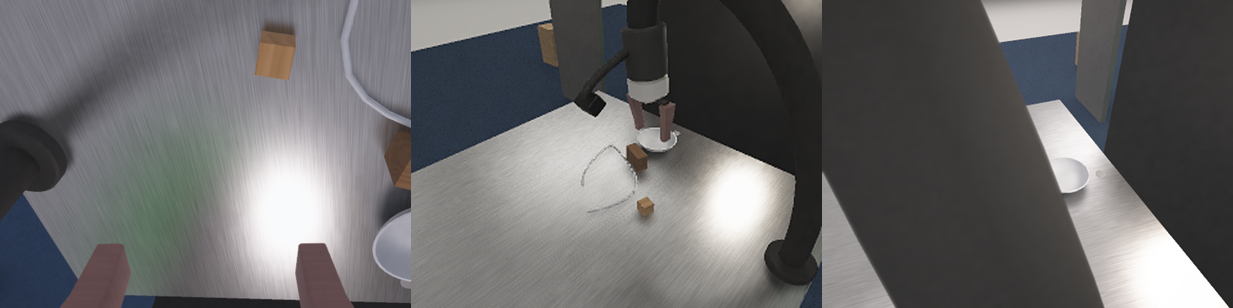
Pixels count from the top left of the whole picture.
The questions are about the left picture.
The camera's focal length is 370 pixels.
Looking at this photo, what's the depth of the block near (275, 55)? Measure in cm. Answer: approx. 28.9 centimetres
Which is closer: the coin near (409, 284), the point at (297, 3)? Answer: the point at (297, 3)
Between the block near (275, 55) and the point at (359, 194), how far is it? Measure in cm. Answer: approx. 19.3 centimetres
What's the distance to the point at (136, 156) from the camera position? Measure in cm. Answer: approx. 41.6 centimetres
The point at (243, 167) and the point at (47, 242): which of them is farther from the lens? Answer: the point at (47, 242)
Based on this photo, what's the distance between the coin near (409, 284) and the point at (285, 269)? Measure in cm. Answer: approx. 15.8 centimetres
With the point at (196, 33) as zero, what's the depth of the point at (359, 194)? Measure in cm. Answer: approx. 6.8 centimetres
